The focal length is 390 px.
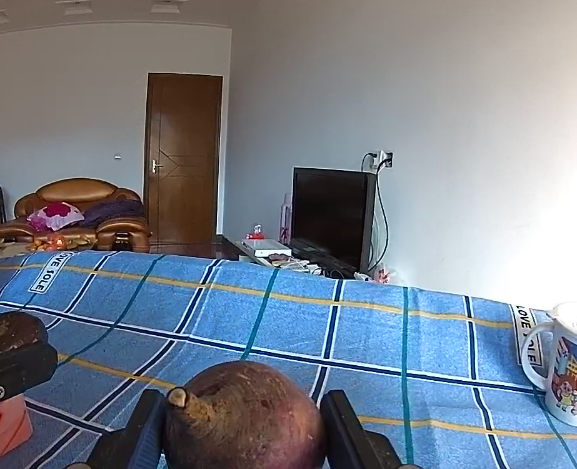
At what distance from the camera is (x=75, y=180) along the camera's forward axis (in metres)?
3.489

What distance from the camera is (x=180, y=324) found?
391mm

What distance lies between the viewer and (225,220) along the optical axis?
453.0 centimetres

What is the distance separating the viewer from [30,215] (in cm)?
308.4

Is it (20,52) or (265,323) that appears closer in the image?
(265,323)

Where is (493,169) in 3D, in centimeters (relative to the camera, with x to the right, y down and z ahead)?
(71.0, -24.9, 118.7)

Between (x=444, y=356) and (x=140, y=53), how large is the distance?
15.009 ft

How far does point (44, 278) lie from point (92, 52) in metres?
4.291

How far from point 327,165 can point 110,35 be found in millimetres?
3280

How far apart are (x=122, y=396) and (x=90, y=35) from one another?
4650 mm

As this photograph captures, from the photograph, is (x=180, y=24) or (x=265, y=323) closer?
(x=265, y=323)

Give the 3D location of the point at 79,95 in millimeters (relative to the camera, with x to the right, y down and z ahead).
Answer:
(-2251, -1659, 3671)

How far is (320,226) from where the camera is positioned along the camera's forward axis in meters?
1.990

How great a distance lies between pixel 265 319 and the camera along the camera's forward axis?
0.399 m

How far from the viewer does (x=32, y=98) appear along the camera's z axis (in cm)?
343.5

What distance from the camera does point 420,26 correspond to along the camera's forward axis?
1454 mm

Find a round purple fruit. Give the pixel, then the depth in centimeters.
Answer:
(244,441), 8.3 centimeters

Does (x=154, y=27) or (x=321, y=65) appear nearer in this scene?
(x=321, y=65)
